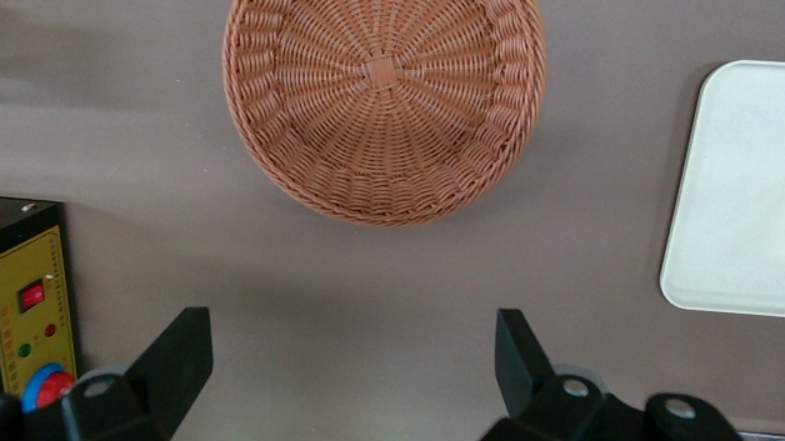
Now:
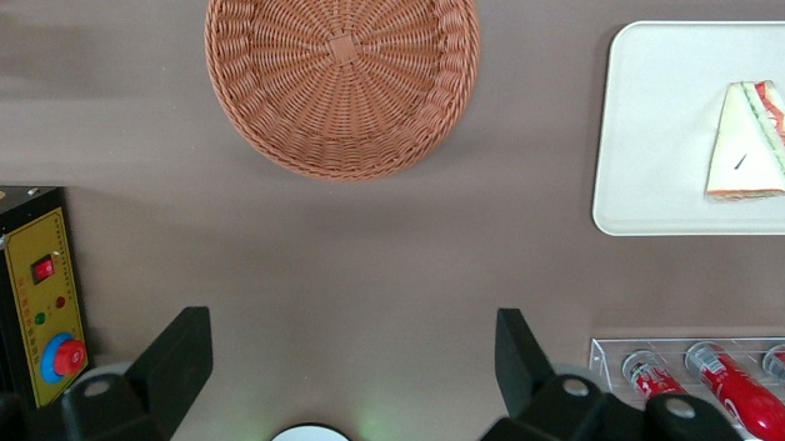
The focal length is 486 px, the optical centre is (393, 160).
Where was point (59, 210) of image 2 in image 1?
[56, 229]
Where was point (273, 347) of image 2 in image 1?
[279, 395]
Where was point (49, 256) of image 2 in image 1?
[40, 281]
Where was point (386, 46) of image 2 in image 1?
[432, 72]
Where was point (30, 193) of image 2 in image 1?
[25, 209]
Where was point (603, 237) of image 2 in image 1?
[669, 309]
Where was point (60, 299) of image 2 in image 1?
[50, 326]
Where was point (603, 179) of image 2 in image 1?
[676, 242]
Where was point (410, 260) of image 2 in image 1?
[440, 314]
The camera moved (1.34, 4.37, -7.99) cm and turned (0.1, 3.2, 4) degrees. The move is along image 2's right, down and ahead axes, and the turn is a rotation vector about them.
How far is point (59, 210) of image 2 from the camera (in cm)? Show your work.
Same point in image 1: (56, 229)
Lens distortion: small
Corrected for the turn = (56, 229) rotated by (-0.1, -3.2, -4) degrees = (20, 258)
Shift in y = 258 − 210 = 48 px
Pixels from centre = 258 − 160 = 98 px
Depth = (focal length × move down − pixels from centre × move ahead) ÷ shift = (486 × 4.37 − 98 × (-7.99)) ÷ 48 = (2123.82 − (-783.02)) ÷ 48 = 2906.84 ÷ 48 = 60.6 cm
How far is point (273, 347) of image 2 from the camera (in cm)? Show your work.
Same point in image 1: (279, 395)
Lens distortion: small
Corrected for the turn = (279, 395) rotated by (-0.1, -3.2, -4) degrees = (267, 408)
Shift in y = 408 − 347 = 61 px
Pixels from centre = 408 − 160 = 248 px
Depth = (focal length × move down − pixels from centre × move ahead) ÷ shift = (486 × 4.37 − 248 × (-7.99)) ÷ 61 = (2123.82 − (-1981.52)) ÷ 61 = 4105.34 ÷ 61 = 67.3 cm
